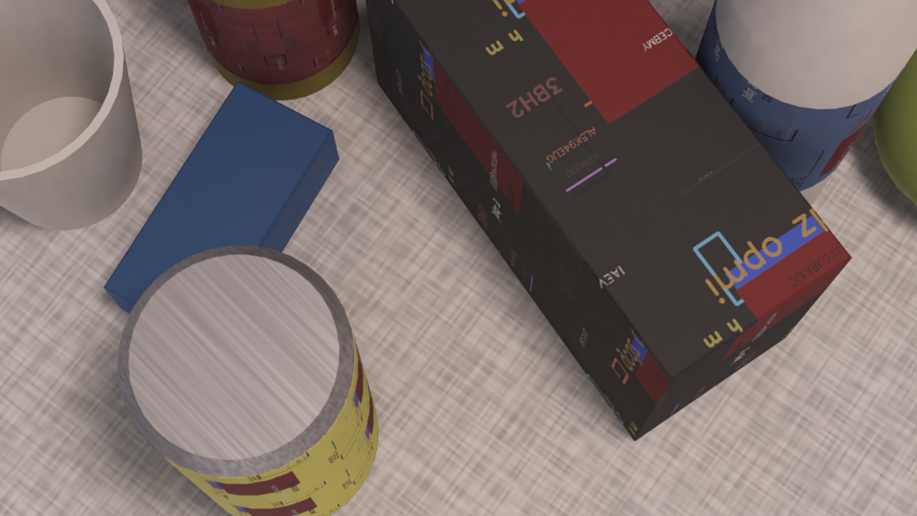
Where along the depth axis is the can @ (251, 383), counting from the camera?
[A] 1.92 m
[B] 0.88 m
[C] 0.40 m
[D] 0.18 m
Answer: C
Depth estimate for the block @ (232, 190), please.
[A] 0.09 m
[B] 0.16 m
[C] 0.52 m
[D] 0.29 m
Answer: C
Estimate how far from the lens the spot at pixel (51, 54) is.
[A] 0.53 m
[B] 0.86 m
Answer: A
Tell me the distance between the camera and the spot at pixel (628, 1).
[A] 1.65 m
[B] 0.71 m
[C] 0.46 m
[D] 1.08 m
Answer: C
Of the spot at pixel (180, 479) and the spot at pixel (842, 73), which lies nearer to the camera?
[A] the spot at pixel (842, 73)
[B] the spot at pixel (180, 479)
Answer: A
